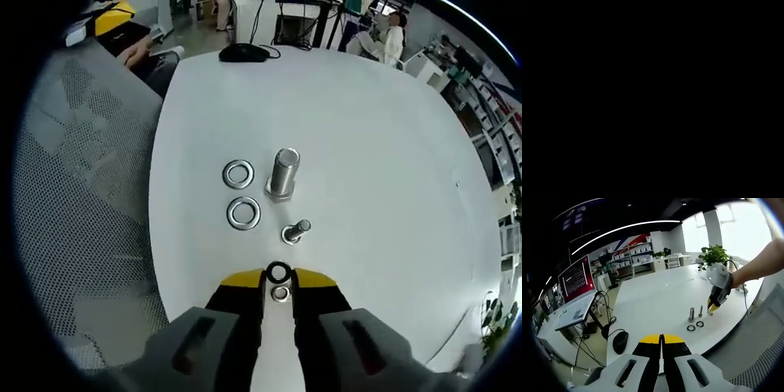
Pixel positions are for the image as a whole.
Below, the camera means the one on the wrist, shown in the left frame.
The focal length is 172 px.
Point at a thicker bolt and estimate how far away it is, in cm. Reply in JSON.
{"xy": [283, 175], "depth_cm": 13.9}
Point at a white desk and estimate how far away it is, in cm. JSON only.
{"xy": [366, 147], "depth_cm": 22.7}
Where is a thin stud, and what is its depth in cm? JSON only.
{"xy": [296, 231], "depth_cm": 13.1}
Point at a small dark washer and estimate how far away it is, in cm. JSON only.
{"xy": [278, 272], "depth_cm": 16.1}
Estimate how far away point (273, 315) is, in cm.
14.5
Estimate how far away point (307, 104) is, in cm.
24.7
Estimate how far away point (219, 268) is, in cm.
15.7
